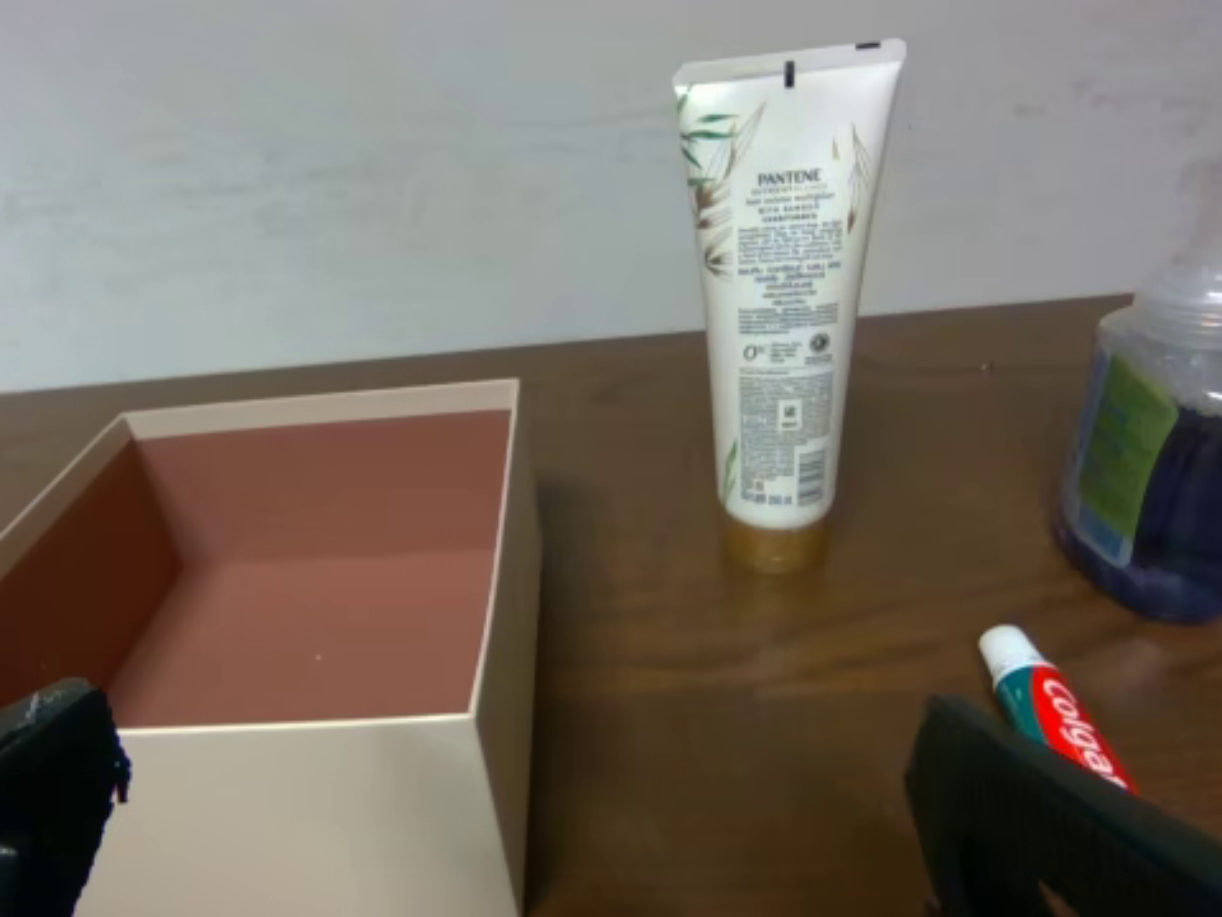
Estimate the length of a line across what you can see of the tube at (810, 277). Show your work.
True span ~ 17.6 cm
Edges: (788, 53), (832, 497)
Span in the image = sqrt((832 - 788)**2 + (497 - 53)**2) = 446 px
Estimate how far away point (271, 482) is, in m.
0.397
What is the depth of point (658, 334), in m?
0.614
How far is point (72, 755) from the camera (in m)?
0.087
